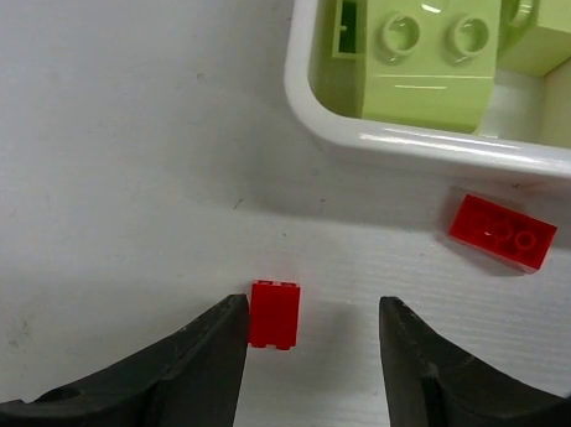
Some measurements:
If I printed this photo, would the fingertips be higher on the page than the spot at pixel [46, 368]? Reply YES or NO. YES
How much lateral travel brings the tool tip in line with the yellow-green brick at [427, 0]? right by 26 mm
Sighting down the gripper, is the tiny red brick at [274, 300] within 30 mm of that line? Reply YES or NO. YES
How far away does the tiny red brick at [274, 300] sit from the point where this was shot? 154 mm
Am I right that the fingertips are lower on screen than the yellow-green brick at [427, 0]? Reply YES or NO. YES
